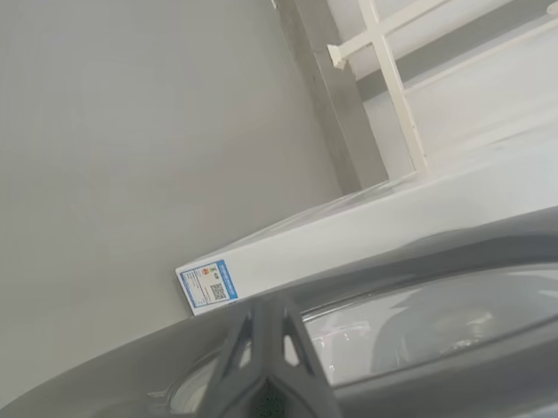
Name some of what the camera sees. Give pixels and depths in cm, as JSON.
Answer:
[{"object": "pale rack", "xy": [381, 32], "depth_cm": 118.6}]

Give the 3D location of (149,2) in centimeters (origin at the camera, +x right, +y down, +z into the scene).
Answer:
(-27.2, -43.8, 97.1)

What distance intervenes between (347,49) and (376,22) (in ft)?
0.340

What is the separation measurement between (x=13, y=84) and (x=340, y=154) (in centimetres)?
82.2

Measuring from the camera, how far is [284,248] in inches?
24.07

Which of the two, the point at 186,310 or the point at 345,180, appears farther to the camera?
the point at 345,180

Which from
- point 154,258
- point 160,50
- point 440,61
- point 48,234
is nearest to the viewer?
point 48,234

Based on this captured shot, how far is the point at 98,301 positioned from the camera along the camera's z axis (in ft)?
2.095

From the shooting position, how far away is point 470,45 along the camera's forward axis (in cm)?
117.2

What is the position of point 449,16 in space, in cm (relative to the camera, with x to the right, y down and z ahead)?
(44.9, -50.1, 118.0)

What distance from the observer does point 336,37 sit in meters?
1.396

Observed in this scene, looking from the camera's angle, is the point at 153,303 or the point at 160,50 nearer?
the point at 153,303

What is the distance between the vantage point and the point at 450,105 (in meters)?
1.221

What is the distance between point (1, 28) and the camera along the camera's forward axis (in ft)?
2.227

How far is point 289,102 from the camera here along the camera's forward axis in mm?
1289

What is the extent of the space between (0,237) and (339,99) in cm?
94.0

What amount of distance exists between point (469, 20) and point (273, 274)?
3.058 feet

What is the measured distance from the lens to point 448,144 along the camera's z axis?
1.237 metres
